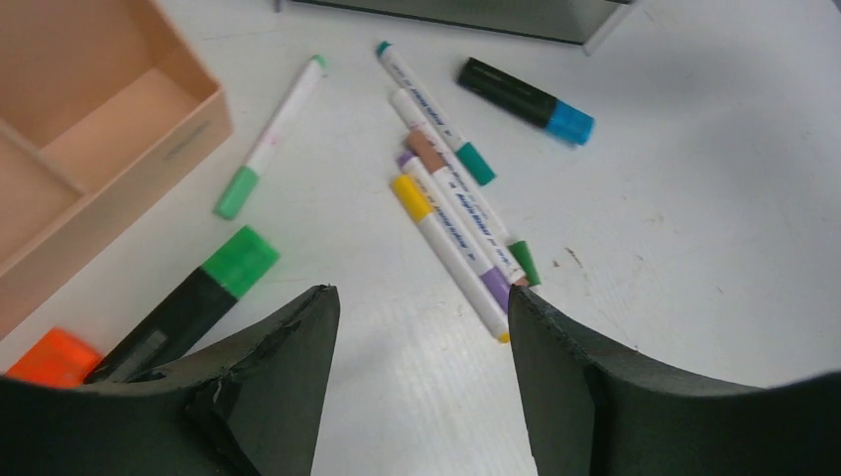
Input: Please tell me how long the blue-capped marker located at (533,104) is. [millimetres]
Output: 104mm
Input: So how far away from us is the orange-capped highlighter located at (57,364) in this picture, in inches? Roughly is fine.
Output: 7in
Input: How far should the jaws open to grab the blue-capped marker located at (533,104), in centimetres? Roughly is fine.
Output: 2cm
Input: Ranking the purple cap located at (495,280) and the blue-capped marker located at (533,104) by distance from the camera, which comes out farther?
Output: the blue-capped marker
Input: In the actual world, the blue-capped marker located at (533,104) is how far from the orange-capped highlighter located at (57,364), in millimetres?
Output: 308mm
